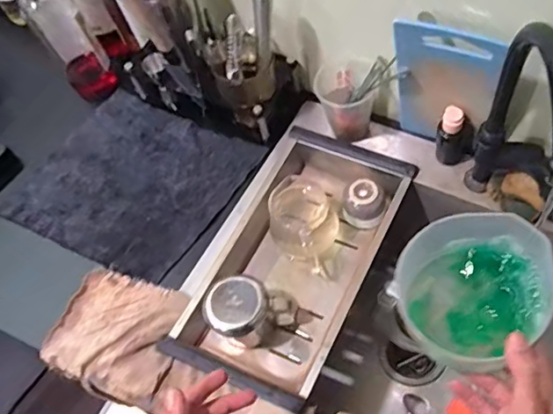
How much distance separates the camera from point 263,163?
0.812 meters

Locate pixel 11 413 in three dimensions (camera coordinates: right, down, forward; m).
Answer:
(-0.760, 0.613, 1.651)

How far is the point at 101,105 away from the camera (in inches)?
37.13

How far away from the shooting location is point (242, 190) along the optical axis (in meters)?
0.799

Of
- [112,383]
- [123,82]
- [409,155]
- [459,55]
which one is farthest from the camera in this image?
[123,82]

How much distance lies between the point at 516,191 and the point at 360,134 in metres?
0.243

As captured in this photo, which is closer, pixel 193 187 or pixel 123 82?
pixel 193 187

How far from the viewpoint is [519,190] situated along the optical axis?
650 mm

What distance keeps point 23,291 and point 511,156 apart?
2.437 ft

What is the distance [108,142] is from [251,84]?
0.881 feet

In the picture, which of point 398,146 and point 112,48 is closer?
point 398,146

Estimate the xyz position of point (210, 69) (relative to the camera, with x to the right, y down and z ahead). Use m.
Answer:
(-0.088, -0.194, 0.798)

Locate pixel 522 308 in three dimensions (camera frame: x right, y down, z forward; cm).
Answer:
(24.1, 10.0, 47.8)

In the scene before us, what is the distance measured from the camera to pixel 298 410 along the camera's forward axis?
612 mm

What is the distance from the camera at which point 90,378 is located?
27.18 inches

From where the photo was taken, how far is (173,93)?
35.43 inches

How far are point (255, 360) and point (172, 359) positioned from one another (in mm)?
105

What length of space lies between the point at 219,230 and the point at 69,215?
223mm

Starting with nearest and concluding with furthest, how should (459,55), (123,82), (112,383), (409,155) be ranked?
(459,55), (112,383), (409,155), (123,82)

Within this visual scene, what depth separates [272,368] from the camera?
0.690 m

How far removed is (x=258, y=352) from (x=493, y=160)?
40.2 cm

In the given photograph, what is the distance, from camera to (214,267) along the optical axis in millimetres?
739
